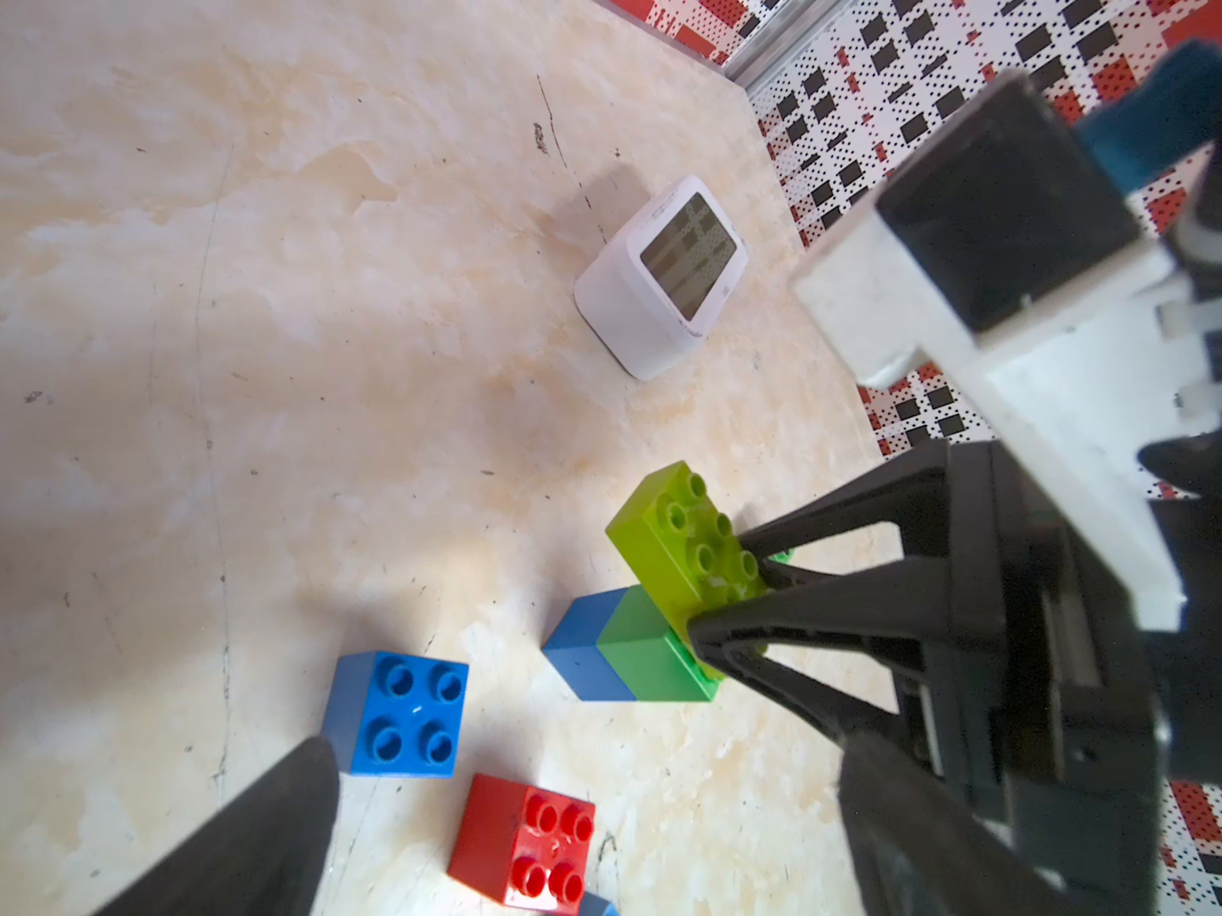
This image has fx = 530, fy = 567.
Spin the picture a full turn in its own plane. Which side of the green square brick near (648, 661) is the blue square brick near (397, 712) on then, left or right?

left

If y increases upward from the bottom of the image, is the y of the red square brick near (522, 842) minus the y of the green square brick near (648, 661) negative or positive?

negative

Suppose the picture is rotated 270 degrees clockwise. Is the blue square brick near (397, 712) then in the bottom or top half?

bottom

